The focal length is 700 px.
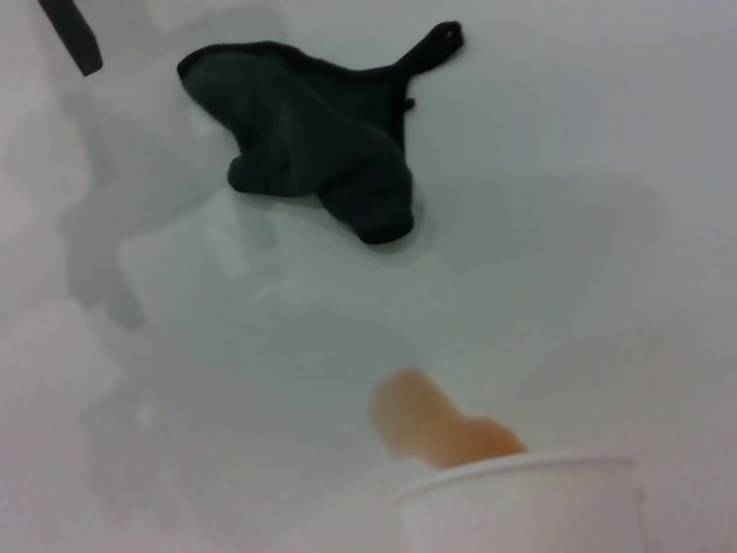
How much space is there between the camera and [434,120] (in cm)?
34.9

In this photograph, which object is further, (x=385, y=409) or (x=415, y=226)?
(x=415, y=226)

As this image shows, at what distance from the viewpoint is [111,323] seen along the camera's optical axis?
30.1 centimetres

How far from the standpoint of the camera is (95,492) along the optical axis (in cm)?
26.4

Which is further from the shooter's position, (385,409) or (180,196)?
(180,196)

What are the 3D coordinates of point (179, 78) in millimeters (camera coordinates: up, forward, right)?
(107, 376, -106)

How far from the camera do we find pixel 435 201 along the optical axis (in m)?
0.324

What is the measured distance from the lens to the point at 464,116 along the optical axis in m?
0.350

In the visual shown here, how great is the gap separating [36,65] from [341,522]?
11.95 inches

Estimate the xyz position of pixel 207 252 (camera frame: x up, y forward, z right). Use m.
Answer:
(0.012, 0.317, -0.077)

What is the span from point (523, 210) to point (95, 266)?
196 mm

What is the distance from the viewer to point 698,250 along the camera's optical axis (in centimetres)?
30.2

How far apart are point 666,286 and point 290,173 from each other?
0.167 m

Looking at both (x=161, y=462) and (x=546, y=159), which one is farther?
(x=546, y=159)

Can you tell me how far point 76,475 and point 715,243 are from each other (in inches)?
10.92

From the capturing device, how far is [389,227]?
302 mm

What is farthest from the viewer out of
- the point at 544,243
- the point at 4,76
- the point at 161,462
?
the point at 4,76

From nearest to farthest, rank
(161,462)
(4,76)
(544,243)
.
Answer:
(161,462) → (544,243) → (4,76)

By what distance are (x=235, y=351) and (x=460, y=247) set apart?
10.7 centimetres

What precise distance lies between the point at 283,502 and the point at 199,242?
0.416 feet

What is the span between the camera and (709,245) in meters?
0.303

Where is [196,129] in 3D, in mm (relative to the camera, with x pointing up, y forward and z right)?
(76, 357, -92)

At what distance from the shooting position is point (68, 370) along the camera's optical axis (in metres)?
0.291
